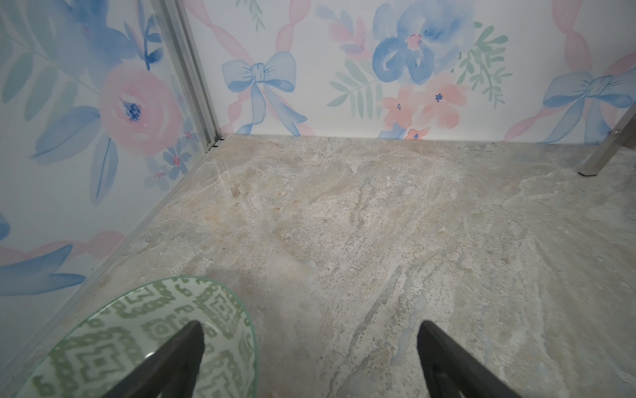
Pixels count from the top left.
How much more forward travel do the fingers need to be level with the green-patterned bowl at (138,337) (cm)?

Looks like 3.6cm.

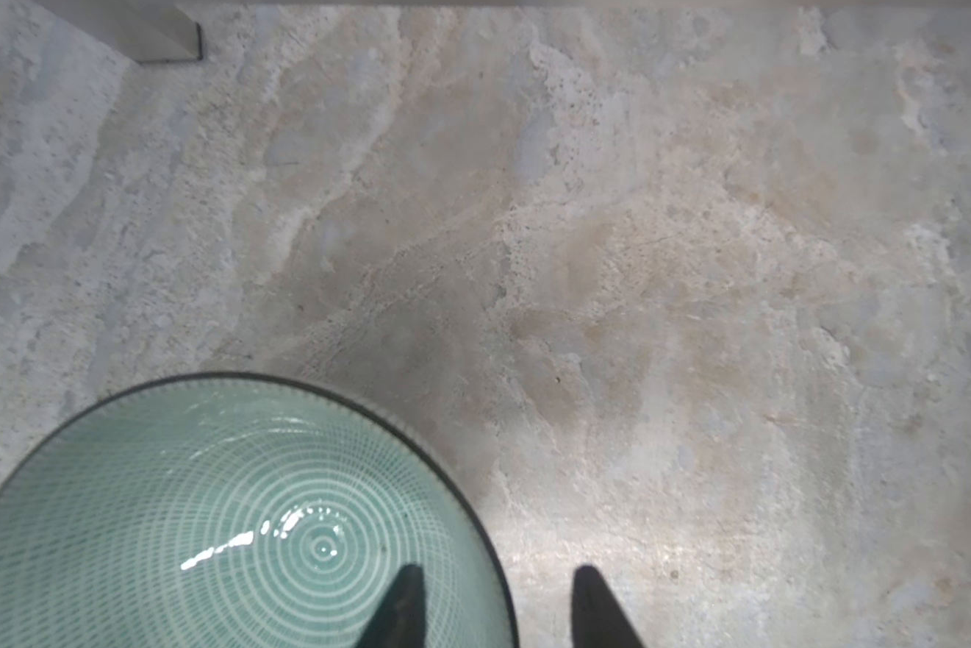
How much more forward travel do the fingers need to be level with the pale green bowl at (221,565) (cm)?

Looks like 3.7cm.

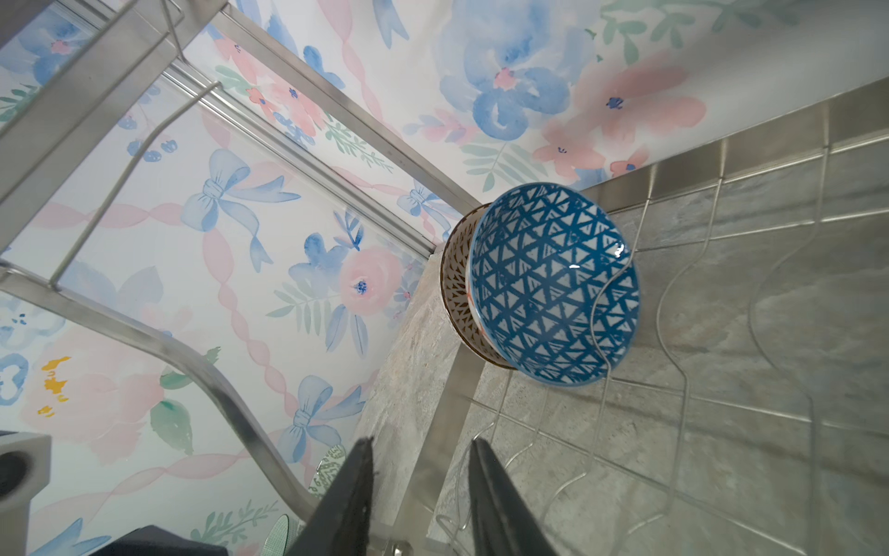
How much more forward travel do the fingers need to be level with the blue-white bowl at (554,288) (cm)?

Looks like 14.3cm.

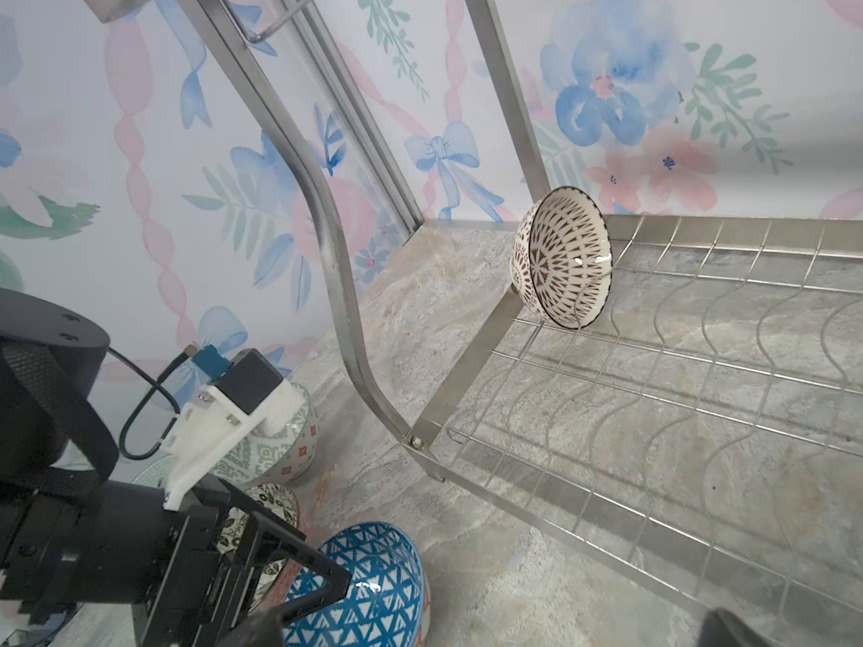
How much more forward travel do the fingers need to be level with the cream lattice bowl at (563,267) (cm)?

Looks like 37.3cm.

